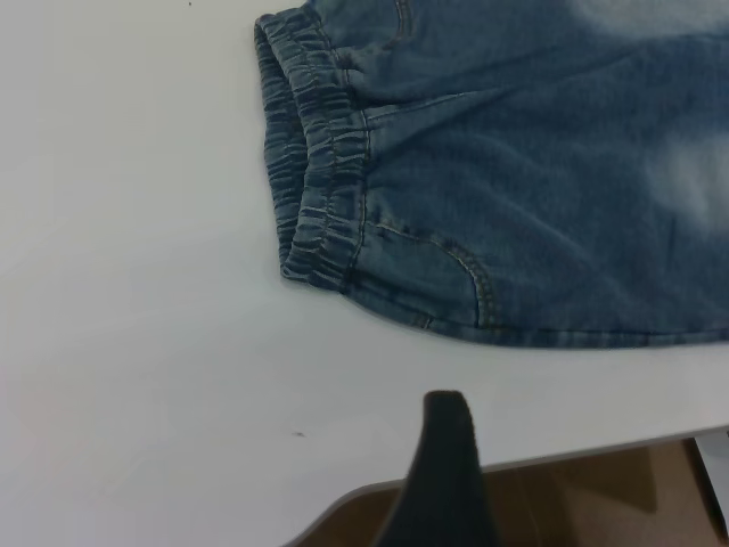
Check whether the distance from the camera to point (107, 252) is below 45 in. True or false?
true

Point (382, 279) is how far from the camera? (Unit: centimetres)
about 44.7 cm

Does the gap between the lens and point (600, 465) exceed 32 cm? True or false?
true

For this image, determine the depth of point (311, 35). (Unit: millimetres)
about 516 mm

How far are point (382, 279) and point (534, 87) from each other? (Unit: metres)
about 0.182 m

